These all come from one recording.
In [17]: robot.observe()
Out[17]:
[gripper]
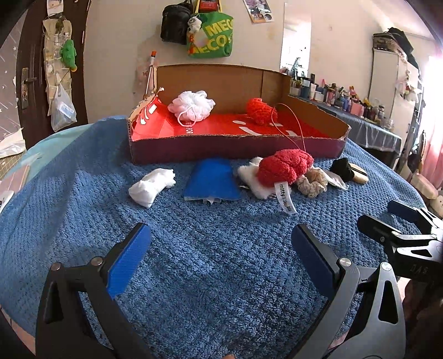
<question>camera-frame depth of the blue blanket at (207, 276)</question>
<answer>0.099 m</answer>
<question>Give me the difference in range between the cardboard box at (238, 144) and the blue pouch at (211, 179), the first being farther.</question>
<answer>0.034 m</answer>
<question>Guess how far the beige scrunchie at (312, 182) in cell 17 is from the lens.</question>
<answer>0.184 m</answer>
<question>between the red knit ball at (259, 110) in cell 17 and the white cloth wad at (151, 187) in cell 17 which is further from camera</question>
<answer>the red knit ball</answer>
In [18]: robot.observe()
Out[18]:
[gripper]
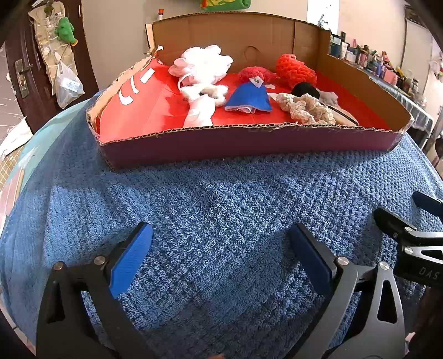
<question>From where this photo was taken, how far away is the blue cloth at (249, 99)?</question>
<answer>0.182 m</answer>
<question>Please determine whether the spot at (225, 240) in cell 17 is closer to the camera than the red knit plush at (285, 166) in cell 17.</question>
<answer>yep</answer>
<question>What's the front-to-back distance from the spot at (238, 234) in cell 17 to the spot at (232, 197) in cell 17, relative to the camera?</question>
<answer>0.033 m</answer>
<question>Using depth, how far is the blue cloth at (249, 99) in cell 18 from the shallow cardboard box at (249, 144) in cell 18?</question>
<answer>0.087 m</answer>
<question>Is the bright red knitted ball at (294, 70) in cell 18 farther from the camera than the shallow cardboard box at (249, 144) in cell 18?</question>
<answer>yep</answer>
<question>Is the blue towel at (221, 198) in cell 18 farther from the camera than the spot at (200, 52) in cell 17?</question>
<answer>nope</answer>
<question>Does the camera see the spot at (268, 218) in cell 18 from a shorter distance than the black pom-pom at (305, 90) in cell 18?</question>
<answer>yep</answer>
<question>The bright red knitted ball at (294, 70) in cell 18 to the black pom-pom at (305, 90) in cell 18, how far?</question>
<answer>0.065 m</answer>
